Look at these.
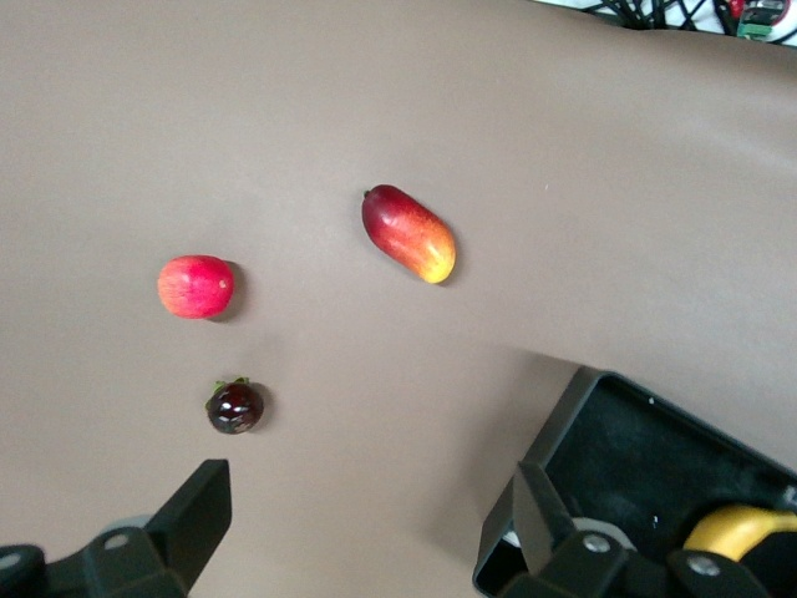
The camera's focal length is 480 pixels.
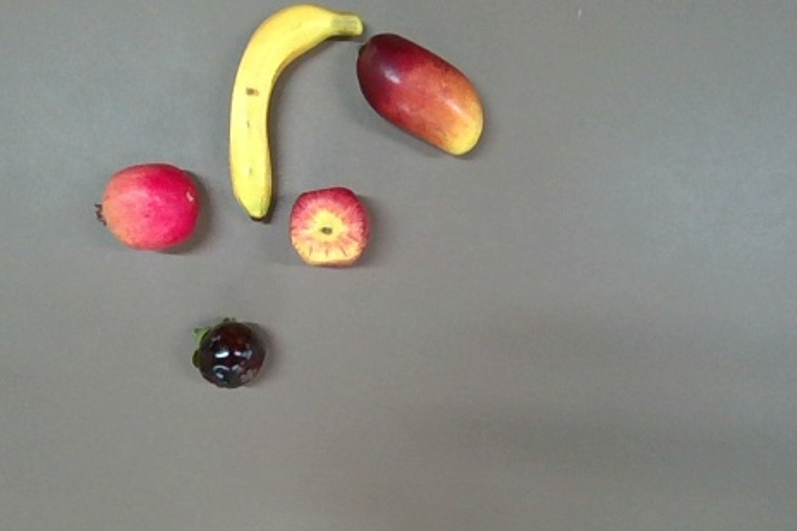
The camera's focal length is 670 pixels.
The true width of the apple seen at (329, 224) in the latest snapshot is 66 mm.
